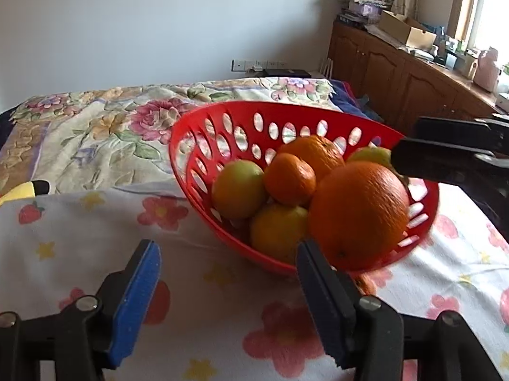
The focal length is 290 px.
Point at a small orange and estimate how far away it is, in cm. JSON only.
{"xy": [288, 178], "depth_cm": 23.1}
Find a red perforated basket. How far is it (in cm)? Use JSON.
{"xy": [214, 135], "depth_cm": 31.0}
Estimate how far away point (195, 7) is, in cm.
166.3
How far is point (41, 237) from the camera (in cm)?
25.8
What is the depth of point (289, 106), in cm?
33.9
